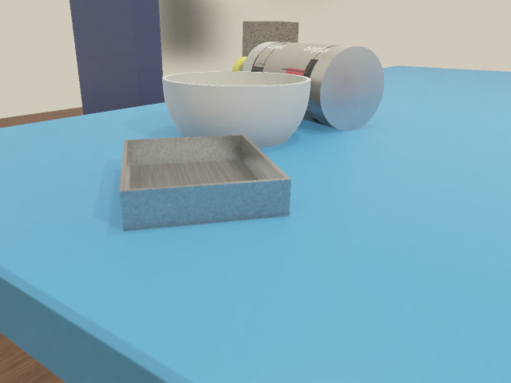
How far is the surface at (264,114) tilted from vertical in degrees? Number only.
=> 11
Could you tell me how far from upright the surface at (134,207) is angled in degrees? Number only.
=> 0
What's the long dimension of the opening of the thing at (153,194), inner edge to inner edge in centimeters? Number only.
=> 8.0
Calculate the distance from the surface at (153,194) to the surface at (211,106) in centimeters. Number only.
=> 11.3
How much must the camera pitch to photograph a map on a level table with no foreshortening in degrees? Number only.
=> 70
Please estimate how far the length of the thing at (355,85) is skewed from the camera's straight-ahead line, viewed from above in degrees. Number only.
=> 30
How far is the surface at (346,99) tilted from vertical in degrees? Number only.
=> 0
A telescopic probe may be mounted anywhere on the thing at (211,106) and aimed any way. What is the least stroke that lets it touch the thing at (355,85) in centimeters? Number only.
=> 0.5
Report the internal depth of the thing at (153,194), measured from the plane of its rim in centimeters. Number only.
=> 1.5
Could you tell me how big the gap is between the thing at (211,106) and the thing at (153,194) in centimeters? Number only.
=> 1.8
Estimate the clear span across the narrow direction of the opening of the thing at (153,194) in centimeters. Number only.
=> 6.3
